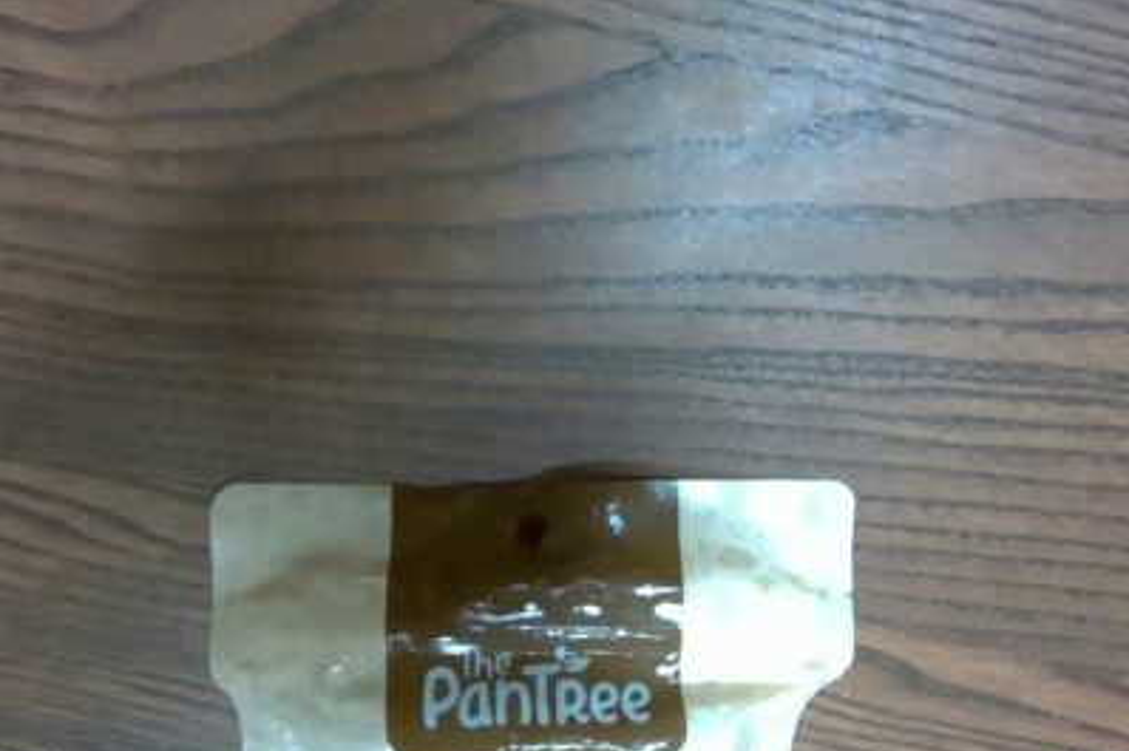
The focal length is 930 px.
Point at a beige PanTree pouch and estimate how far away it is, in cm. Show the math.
Location: (526, 656)
Opposite edges: (245, 735), (792, 735)
Size in pixels = 792 - 245 = 547 px
Actual size ≈ 13.7 cm
Depth = focal length · actual size / size in pixels = 930 · 13.7 / 547 = 23.3 cm
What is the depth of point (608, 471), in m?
0.224
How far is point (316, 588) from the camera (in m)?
0.219
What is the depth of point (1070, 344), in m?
0.216
